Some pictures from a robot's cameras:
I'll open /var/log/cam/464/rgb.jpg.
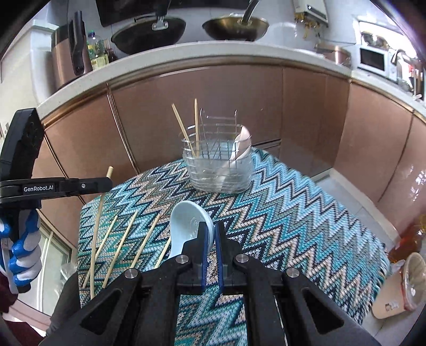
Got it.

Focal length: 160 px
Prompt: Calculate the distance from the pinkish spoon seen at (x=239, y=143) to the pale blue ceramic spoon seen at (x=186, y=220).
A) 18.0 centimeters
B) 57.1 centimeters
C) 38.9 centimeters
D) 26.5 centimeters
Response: A)

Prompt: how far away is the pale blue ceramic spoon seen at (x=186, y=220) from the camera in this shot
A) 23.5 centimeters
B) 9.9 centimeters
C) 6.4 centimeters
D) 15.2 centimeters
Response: D)

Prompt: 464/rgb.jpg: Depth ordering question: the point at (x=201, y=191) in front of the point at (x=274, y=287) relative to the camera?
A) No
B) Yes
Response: A)

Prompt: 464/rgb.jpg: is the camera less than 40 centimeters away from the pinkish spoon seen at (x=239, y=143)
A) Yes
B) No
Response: A)

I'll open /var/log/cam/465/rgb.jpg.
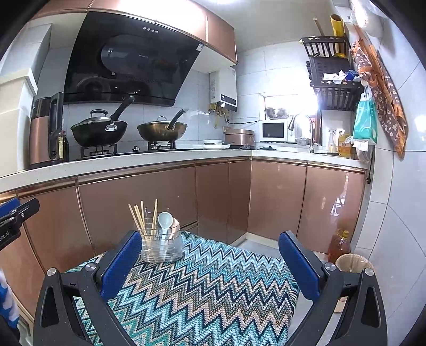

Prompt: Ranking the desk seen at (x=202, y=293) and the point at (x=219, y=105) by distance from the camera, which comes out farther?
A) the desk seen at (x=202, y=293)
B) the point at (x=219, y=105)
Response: B)

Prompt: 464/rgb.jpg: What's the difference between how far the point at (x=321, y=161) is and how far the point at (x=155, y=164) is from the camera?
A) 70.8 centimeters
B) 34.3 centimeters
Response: B)

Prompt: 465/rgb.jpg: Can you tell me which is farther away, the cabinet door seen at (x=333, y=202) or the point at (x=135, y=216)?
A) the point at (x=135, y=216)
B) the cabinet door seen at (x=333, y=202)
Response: B)

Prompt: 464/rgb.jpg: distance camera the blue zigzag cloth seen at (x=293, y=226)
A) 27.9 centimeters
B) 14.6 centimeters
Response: A)

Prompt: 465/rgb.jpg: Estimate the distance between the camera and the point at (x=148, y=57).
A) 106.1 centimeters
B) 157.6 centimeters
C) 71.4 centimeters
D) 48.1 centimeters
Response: C)

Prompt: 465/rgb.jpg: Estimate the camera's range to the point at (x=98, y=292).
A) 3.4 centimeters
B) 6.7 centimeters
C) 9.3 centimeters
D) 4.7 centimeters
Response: D)

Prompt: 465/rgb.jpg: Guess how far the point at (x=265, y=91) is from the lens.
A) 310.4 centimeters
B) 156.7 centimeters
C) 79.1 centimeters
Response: B)

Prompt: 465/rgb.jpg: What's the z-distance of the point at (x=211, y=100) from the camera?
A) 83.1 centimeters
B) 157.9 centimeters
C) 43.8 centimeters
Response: B)

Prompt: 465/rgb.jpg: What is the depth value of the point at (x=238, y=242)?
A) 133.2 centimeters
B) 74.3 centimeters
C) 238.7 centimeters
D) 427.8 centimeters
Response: A)

